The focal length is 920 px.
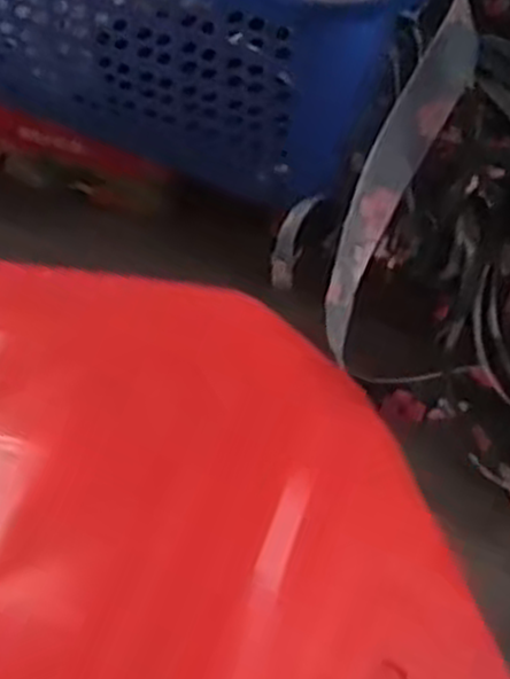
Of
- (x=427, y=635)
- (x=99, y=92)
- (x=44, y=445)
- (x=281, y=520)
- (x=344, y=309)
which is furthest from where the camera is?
(x=99, y=92)

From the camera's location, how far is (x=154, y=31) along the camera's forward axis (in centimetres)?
90.4

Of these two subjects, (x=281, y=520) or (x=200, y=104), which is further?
(x=200, y=104)

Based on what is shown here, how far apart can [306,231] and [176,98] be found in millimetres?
206

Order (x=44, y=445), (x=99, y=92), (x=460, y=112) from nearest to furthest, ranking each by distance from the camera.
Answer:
(x=44, y=445) < (x=460, y=112) < (x=99, y=92)

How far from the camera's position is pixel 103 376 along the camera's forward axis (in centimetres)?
25.2

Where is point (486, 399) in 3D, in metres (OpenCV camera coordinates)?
(0.246, 0.063, 1.014)

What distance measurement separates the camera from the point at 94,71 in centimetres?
101.3

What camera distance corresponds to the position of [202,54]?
0.896 meters

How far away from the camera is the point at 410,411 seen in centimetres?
104.7

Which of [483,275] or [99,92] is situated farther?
[99,92]

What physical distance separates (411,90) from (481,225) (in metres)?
0.139

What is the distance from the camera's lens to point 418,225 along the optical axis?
865 millimetres

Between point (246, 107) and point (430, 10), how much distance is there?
0.659 ft

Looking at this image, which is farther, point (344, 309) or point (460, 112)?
point (344, 309)

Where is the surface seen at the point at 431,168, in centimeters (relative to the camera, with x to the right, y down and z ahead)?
(16.4, -16.0, 85.7)

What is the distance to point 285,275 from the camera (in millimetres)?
1057

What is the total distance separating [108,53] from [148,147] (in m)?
0.151

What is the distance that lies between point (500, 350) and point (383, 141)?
233mm

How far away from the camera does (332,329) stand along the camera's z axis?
95.1 cm

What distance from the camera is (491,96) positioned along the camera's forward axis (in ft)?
2.646

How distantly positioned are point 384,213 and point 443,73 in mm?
136

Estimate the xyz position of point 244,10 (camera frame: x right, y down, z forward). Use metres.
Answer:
(-0.010, -0.306, 0.833)
